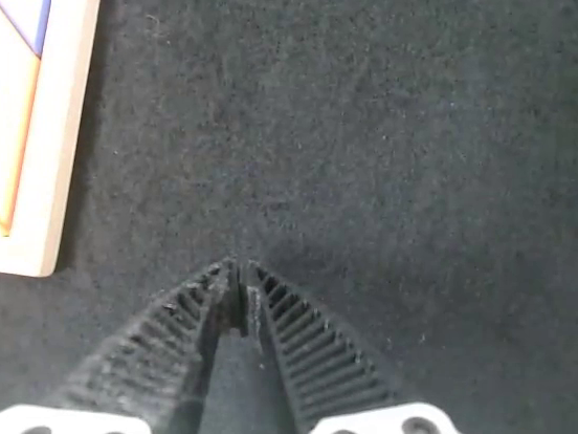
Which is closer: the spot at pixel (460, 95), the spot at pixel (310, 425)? the spot at pixel (310, 425)
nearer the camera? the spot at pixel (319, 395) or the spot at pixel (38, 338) the spot at pixel (319, 395)
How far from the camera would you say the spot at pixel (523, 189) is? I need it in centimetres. around 14.8 cm
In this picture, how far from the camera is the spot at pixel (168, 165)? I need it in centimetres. around 15.0 cm
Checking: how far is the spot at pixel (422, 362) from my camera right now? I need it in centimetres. around 14.9 cm
